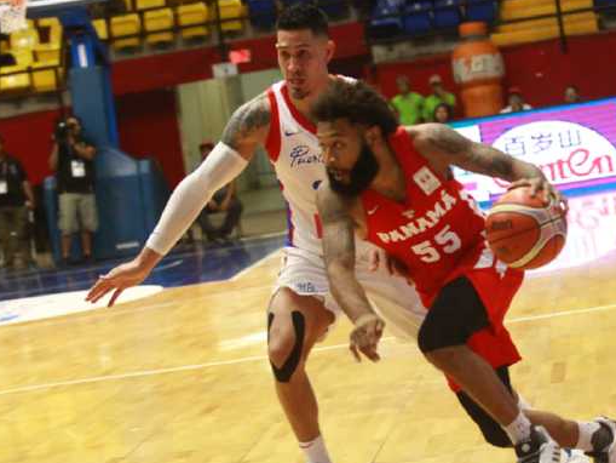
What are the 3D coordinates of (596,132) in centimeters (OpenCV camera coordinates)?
(367, -126, 1643)

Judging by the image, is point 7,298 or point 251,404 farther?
point 7,298

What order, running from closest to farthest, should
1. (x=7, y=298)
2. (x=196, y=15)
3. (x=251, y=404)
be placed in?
1. (x=251, y=404)
2. (x=7, y=298)
3. (x=196, y=15)

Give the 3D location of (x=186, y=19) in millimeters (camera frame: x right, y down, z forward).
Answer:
(-2080, -3630, 22200)

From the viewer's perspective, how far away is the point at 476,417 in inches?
163

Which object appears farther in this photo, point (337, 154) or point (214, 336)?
point (214, 336)

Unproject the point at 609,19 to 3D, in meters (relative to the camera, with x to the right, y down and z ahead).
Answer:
(4.72, -3.31, 20.22)

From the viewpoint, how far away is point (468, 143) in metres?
4.05

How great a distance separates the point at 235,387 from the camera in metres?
7.25

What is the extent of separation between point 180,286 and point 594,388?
8044 mm

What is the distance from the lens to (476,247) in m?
4.13

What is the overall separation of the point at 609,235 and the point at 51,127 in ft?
40.2

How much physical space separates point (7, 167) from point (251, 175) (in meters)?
10.7

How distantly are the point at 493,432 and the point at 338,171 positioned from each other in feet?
3.18

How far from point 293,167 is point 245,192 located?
23226mm

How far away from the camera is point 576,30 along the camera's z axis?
2031 centimetres

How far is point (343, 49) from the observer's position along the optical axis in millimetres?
21590

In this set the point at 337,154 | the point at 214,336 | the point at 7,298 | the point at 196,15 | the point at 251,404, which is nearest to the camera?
the point at 337,154

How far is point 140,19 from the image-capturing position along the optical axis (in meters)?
22.4

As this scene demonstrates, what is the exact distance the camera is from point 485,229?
3.99 meters

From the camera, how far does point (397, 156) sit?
402 centimetres

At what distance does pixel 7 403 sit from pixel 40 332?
11.1 feet

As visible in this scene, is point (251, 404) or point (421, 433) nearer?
point (421, 433)
